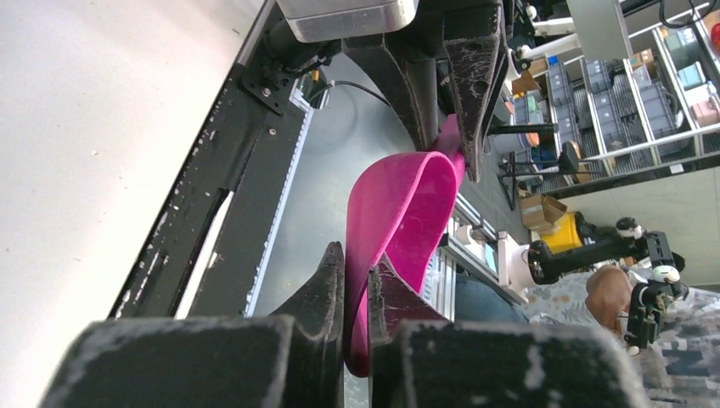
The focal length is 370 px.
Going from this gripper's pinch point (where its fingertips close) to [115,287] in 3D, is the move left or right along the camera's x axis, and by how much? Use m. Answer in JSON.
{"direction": "left", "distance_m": 0.214}

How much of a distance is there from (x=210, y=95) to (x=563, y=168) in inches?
146.60

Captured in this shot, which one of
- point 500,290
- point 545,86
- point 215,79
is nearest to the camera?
point 215,79

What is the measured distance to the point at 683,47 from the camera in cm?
337.8

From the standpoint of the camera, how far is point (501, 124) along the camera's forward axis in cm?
202.6

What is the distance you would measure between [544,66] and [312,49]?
4.521 metres

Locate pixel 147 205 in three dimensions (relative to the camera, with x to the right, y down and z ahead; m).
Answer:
(-0.208, 0.000, 0.351)

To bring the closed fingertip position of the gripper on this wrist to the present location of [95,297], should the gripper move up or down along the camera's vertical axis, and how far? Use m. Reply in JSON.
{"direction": "down", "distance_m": 0.059}

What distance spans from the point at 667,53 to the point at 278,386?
471.3 cm

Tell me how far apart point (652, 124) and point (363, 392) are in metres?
4.380

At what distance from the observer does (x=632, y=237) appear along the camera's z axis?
2.211 feet

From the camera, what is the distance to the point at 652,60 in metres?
3.574

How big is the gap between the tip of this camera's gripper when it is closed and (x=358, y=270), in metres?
0.039

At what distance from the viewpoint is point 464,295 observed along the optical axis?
80.8 cm

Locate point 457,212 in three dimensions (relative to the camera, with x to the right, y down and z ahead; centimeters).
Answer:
(22.3, 1.7, 85.3)

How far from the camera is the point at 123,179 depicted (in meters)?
0.340

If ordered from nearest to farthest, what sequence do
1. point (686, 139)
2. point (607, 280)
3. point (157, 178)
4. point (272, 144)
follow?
point (157, 178), point (272, 144), point (607, 280), point (686, 139)

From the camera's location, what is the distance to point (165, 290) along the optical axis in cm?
34.6

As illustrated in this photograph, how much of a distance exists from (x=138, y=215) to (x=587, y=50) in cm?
113.4

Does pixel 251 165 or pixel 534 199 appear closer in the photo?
pixel 251 165

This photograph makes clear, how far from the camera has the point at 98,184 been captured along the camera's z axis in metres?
0.323

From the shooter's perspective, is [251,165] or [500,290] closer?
[251,165]

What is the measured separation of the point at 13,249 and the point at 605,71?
4.885 m

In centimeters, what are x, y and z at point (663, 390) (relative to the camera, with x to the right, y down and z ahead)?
(62.6, 38.4, 75.1)

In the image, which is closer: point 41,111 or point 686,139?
point 41,111

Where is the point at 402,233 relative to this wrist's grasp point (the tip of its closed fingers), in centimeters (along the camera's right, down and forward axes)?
(2.2, -0.4, 3.6)

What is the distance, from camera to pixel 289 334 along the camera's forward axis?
0.033 m
